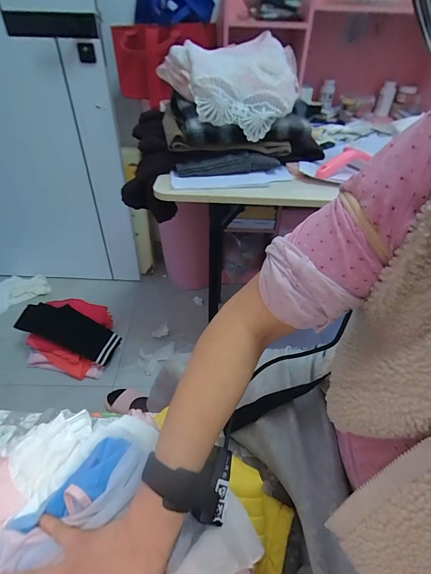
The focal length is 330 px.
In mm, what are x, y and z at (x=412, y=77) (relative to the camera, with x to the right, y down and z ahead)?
(702, -750, 1161)

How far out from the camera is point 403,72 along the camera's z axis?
1.149 meters

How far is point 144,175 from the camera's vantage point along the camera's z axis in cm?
75.6

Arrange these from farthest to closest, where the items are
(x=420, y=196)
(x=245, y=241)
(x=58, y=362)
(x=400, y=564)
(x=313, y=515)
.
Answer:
(x=245, y=241)
(x=58, y=362)
(x=313, y=515)
(x=400, y=564)
(x=420, y=196)

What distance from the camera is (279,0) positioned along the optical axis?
901 millimetres

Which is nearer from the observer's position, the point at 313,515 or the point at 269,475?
the point at 313,515

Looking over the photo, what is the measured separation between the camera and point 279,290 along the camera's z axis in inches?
11.08

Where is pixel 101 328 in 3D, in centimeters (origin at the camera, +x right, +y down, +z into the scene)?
(-43.8, 16.0, 125.0)

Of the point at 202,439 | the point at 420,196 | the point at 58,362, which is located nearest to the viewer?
the point at 420,196

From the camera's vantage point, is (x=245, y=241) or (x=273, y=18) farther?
(x=245, y=241)

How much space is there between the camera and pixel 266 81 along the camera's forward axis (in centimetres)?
64.7

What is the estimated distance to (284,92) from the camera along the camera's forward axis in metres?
0.638

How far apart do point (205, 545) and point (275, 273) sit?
10.41 inches

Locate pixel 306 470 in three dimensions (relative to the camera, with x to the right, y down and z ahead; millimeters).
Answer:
(118, 238, 422)

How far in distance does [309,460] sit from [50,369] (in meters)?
1.091

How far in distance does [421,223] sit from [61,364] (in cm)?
123.3

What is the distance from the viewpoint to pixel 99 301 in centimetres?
152.0

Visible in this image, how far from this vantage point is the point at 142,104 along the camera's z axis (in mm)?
1150

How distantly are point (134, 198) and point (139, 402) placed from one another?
63.4 centimetres

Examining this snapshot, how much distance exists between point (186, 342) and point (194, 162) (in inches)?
31.03

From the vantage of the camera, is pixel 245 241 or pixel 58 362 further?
pixel 245 241

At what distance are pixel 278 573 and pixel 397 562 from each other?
244 millimetres

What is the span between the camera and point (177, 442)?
0.994 ft
